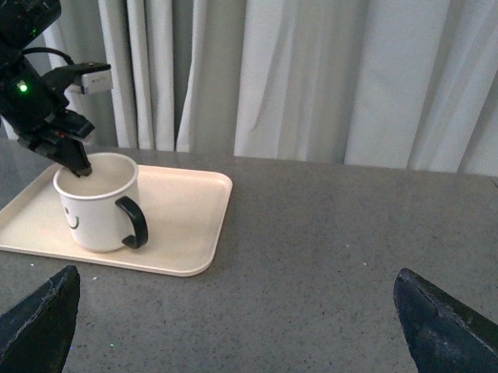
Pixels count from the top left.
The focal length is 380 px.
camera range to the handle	0.439 metres
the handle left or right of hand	left
